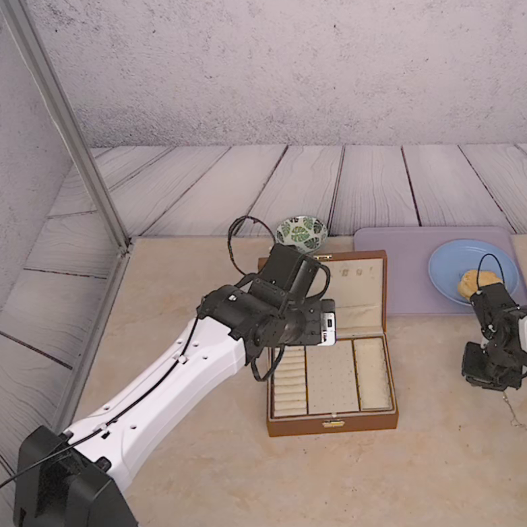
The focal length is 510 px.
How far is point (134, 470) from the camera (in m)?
0.457
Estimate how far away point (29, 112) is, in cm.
92.3
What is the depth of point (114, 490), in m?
0.416
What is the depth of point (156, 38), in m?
0.912
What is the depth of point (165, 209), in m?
1.209
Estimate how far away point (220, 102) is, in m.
1.008
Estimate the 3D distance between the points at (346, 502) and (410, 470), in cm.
12.3
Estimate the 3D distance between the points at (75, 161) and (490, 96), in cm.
85.6
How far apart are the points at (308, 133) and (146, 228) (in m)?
0.493
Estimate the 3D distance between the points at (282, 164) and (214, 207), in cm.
20.9
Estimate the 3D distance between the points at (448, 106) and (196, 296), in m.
0.668
